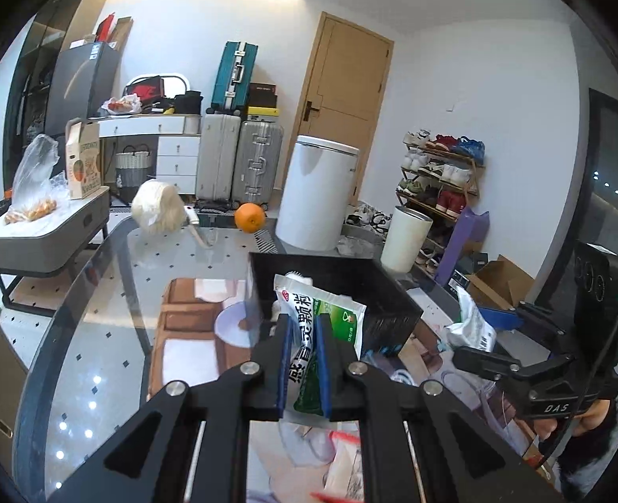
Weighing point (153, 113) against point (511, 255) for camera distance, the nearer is point (511, 255).
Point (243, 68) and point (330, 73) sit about 1.0 m from each other.
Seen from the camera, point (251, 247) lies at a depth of 0.5 m.
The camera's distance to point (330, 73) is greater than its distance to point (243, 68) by 0.6 m.
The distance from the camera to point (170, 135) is 1.5 m.
